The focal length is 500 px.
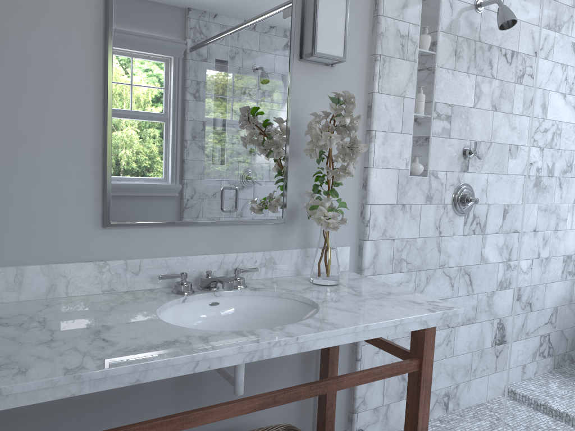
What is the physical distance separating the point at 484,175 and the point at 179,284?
3.85m

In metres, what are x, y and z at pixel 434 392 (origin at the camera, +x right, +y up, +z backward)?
(1.25, -1.51, -4.23)

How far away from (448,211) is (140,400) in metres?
3.63

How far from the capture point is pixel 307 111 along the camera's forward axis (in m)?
2.03

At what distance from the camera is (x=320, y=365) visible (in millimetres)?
2150

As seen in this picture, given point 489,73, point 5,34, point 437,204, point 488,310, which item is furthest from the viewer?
point 489,73

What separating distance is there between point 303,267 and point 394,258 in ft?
9.25

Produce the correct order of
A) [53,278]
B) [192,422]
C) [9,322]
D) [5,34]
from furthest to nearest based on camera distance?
[53,278] → [5,34] → [9,322] → [192,422]

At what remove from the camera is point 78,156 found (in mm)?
1586

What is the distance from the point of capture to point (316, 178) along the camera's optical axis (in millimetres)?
1916

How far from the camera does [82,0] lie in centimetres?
154

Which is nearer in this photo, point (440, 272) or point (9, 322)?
point (9, 322)

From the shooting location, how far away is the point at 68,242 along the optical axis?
1598 millimetres

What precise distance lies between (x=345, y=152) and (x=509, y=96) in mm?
3934

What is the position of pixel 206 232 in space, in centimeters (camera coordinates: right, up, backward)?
(-30, -6, -185)

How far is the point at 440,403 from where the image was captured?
4211mm

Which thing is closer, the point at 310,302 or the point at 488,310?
the point at 310,302

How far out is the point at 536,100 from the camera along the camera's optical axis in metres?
4.98

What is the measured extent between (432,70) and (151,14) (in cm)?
430

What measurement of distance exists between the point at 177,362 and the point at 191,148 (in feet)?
2.74

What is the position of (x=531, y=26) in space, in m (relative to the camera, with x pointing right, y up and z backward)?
(2.55, 1.98, -5.20)

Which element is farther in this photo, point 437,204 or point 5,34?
point 437,204

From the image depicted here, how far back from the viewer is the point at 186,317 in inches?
65.6
